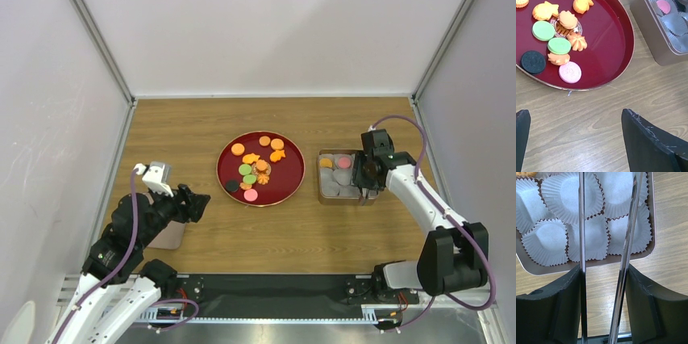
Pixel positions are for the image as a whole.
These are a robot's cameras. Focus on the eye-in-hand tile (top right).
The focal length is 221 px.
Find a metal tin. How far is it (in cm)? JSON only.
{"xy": [647, 21], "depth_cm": 51.2}
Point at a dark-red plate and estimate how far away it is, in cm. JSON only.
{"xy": [612, 36], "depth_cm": 49.4}
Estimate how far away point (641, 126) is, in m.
0.109
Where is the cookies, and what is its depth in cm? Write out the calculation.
Location: (559, 44)
Edges: (547, 46), (570, 46)
Size in the image = 570 − 547 = 23 px
Actual size ≈ 4.5 cm
Distance from the camera = focal length × actual size / size in the image = 221 × 4.5 / 23 = 43.2 cm
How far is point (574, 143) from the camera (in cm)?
37.6
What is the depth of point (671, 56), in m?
0.484
